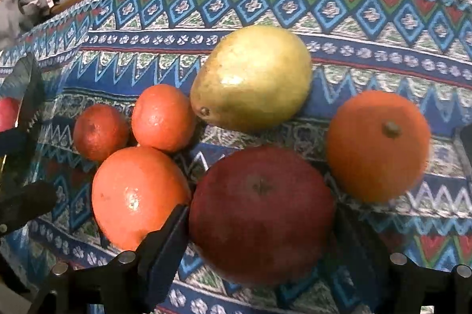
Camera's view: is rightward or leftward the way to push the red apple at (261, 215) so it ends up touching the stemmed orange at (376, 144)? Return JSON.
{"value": "rightward"}
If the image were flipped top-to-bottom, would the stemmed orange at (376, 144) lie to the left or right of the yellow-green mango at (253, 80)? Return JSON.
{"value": "right"}
